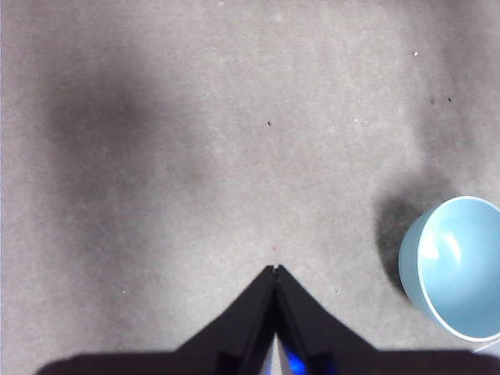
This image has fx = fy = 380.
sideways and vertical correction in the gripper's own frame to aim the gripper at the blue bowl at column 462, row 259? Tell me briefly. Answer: It's 7in right and 4in down in the gripper's frame.
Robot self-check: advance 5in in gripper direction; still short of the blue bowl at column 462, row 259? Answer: yes
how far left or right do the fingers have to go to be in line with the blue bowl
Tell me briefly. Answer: Probably 7in right.
